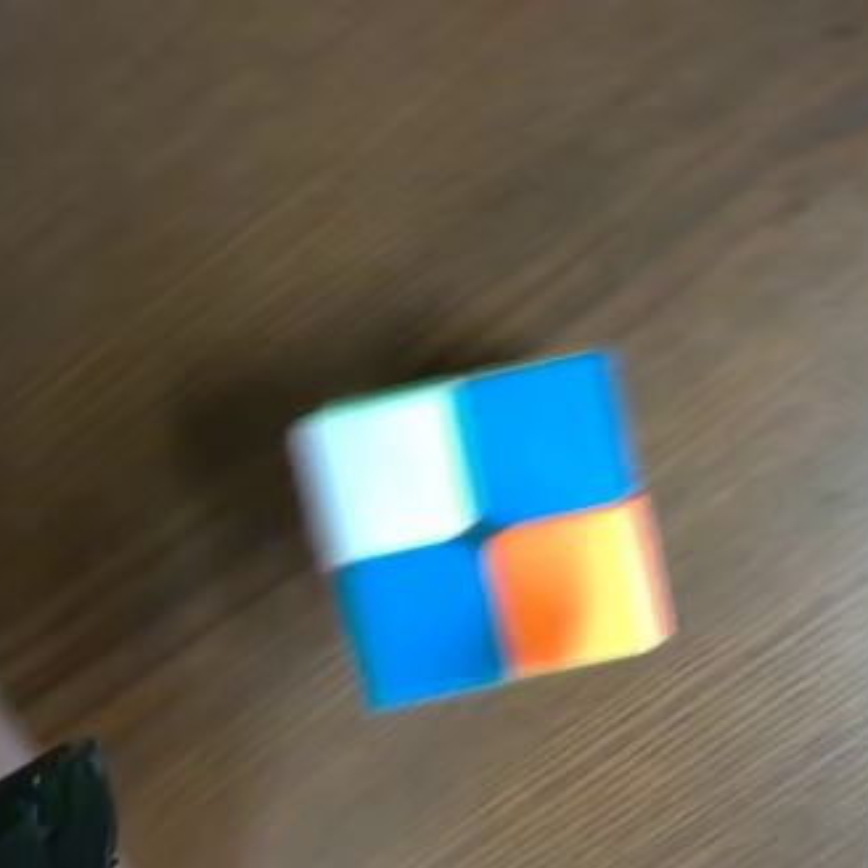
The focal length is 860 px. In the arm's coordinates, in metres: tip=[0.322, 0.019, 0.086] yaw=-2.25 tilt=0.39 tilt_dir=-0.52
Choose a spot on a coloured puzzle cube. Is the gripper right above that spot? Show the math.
Coloured puzzle cube: pixel (477, 512)
Spot straight below the gripper: (491, 673)
Gap right in the picture ≈ -0.004 m
Gap up in the picture ≈ 0.027 m
Picture right, in the arm's axes = (cos(yaw), sin(yaw)) = (cos(-2.25), sin(-2.25)) = (-0.628, -0.778)
Picture up, in the arm's axes = (-sin(yaw), cos(yaw)) = (0.778, -0.628)
Move = gap right × picture right + gap up × picture up = -0.004 × (-0.628, -0.778) + 0.027 × (0.778, -0.628) = (0.024, -0.014) m
Goal = tip + move = (0.322, 0.019) + (0.024, -0.014) = (0.346, 0.005) m
Length of the move = √(0.024² + (-0.014)²) = 0.028 m
Lined up (within 0.02 m)? 0.028 ≥ 0.02, so no
